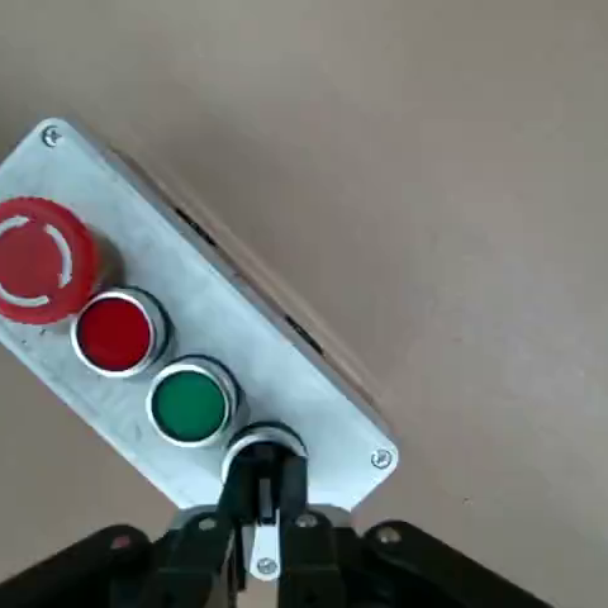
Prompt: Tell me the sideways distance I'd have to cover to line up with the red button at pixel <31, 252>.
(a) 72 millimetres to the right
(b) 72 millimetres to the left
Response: (b) 72 millimetres to the left

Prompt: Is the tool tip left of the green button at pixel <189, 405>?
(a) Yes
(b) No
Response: (b) No

